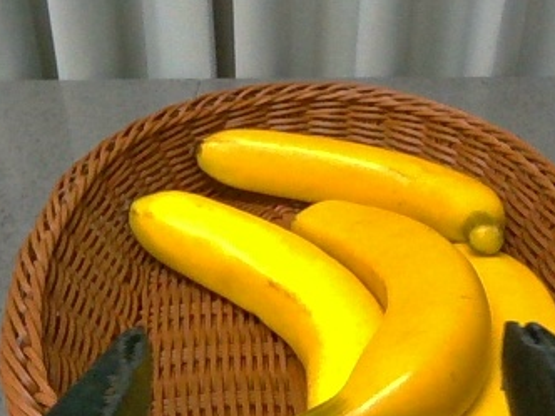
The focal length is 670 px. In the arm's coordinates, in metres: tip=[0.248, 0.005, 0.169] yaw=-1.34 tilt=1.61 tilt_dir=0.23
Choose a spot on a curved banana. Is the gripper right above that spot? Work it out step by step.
Curved banana: at (418, 375)
Where the gripper would land: below the picture
Gap right in the picture ≈ 0.044 m
Gap up in the picture ≈ 0.086 m
Picture right, in the arm's axes = (cos(yaw), sin(yaw)) = (cos(-1.34), sin(-1.34)) = (0.229, -0.973)
Picture up, in the arm's axes = (-sin(yaw), cos(yaw)) = (0.973, 0.229)
Move = gap right × picture right + gap up × picture up = 0.044 × (0.229, -0.973) + 0.086 × (0.973, 0.229) = (0.094, -0.023) m
Target = tip + move = (0.248, 0.005) + (0.094, -0.023) = (0.342, -0.018) m
Distance to move = √(0.094² + (-0.023)²) = 0.097 m
Lined up (within 0.02 m)? 0.097 ≥ 0.02, so no
